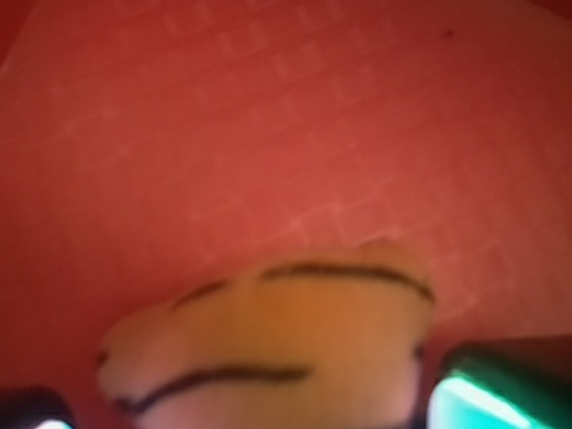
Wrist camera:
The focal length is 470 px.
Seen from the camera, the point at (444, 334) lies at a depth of eighty-five millimetres.
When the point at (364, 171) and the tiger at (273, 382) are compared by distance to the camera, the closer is the tiger at (273, 382).
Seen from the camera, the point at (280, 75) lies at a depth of ninety-three millimetres.
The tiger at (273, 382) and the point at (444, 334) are forty-eight millimetres apart.
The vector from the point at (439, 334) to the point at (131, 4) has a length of eighty-eight millimetres.
